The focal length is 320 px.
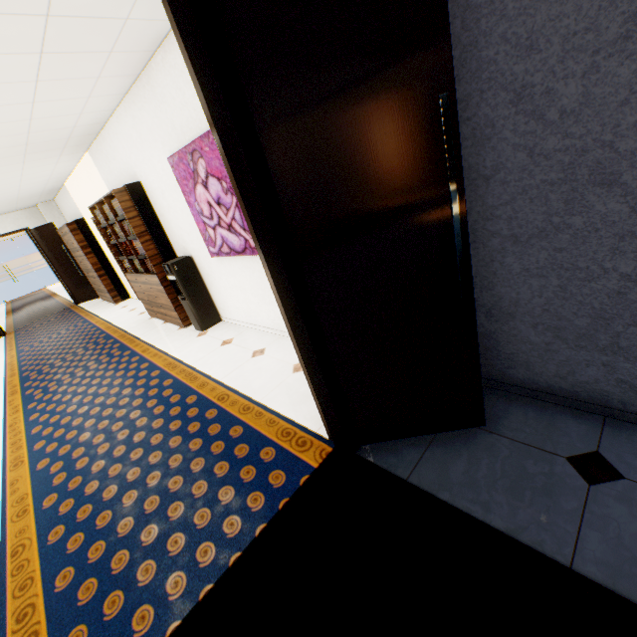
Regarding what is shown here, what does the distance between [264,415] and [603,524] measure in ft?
7.01

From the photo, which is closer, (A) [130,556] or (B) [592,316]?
(B) [592,316]

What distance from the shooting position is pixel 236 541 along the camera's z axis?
1.79m

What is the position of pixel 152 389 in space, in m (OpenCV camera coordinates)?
(-1.91, 0.82, 3.67)

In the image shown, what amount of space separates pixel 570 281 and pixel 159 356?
15.0ft

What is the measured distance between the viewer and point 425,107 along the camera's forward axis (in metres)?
1.26

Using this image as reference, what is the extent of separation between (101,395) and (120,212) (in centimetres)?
267

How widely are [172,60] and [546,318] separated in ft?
11.7

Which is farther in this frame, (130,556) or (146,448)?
(146,448)

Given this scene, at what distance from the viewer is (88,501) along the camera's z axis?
2398 mm

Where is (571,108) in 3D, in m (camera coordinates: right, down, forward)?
(1.04, -0.86, 1.31)

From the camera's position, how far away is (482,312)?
2.02 meters

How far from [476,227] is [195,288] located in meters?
3.96

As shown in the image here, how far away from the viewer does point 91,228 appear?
795 cm

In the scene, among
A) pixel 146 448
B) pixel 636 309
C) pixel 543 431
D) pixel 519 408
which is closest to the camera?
pixel 636 309

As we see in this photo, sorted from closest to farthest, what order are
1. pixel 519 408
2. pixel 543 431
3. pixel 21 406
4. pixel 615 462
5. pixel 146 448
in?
pixel 615 462 < pixel 543 431 < pixel 519 408 < pixel 146 448 < pixel 21 406

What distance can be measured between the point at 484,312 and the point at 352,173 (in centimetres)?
124

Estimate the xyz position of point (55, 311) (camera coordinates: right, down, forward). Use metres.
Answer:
(-8.61, -0.24, 10.41)

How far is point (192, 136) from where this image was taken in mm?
3168

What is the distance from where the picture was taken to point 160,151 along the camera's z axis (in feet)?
12.3

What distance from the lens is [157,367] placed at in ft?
13.6

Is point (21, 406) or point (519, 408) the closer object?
point (519, 408)

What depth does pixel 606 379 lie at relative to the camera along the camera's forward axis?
173cm
